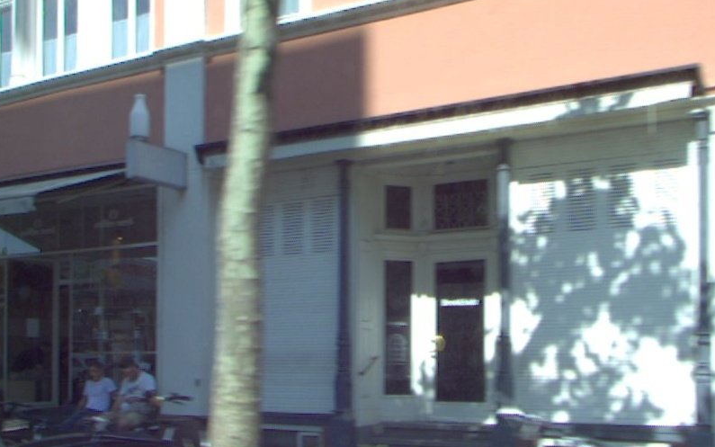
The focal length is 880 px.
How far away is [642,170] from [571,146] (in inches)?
33.5

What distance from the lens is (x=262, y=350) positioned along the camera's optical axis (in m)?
5.97

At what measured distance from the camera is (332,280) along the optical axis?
11.7 metres

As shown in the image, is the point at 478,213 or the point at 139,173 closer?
the point at 139,173

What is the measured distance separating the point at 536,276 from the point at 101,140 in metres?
7.16

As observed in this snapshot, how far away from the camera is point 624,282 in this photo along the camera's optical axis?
9.86 metres

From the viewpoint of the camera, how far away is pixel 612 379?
9.79m

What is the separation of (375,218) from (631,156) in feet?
11.4

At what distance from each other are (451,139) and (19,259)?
7.90 meters

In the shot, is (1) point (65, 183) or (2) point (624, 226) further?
(1) point (65, 183)

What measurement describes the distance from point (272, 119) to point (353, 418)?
5906 millimetres

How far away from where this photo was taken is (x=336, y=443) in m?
11.0

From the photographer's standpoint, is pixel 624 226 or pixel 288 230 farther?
pixel 288 230

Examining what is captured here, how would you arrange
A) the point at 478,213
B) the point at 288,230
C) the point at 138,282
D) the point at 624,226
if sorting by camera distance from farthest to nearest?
the point at 138,282, the point at 478,213, the point at 288,230, the point at 624,226

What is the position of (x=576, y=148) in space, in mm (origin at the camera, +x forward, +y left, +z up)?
(10320, -2488, 797)

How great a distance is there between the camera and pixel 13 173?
14.7 meters

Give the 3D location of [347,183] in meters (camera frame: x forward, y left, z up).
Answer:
(11.54, 0.14, 0.48)

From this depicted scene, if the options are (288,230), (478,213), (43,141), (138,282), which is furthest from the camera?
(138,282)

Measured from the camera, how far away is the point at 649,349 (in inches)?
379

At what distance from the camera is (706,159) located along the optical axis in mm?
9419

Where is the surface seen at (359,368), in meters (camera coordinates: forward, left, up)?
(11.42, -0.02, -1.81)

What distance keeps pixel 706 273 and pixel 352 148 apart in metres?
4.36

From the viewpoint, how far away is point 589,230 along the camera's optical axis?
33.2 ft
